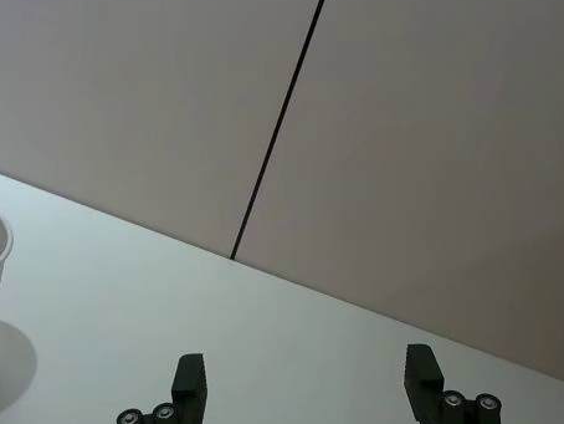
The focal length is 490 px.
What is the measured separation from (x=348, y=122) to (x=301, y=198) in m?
0.091

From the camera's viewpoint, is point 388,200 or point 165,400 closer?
point 165,400

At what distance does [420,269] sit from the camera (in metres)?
0.506

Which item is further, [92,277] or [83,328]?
[92,277]

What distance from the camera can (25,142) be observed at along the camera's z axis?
1.647 feet

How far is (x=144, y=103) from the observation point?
1.529ft

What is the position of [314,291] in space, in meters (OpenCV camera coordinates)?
(0.036, 0.087, 0.535)

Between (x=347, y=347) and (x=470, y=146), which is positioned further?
(x=347, y=347)

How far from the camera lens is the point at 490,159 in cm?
44.1

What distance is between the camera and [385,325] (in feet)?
1.733

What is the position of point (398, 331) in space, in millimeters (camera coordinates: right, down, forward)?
(126, 130, 527)

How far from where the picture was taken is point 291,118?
45.3 cm

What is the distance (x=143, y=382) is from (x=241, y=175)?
0.213 m

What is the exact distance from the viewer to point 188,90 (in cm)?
45.4

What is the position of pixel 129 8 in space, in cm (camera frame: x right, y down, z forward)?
(-13.1, -17.6, 42.6)

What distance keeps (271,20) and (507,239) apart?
11.97 inches

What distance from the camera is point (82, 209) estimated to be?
1.701ft

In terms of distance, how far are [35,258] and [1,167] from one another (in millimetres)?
139

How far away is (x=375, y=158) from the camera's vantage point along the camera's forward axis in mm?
457

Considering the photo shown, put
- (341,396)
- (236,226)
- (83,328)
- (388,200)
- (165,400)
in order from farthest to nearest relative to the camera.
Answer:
1. (236,226)
2. (388,200)
3. (341,396)
4. (83,328)
5. (165,400)

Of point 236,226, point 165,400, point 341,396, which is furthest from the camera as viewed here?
point 236,226

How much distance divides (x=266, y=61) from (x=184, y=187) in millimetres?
154

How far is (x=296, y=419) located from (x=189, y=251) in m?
0.211
